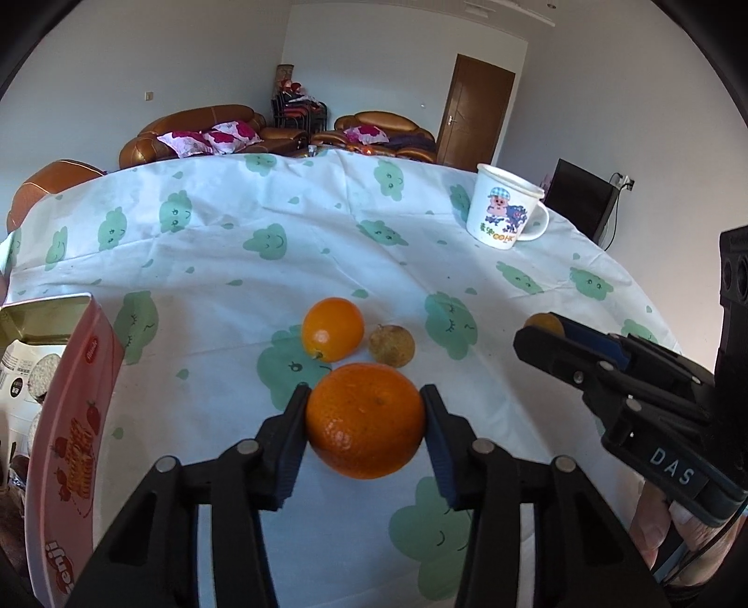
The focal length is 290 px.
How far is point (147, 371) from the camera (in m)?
0.138
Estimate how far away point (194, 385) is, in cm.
14.0
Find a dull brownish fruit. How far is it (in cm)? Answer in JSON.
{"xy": [391, 345], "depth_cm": 16.4}
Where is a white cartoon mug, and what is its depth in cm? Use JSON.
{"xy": [503, 206], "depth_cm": 31.0}
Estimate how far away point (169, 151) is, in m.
1.595
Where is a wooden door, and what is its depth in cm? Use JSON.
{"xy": [477, 112], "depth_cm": 317.3}
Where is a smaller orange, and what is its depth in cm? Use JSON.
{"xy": [333, 329], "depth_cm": 15.9}
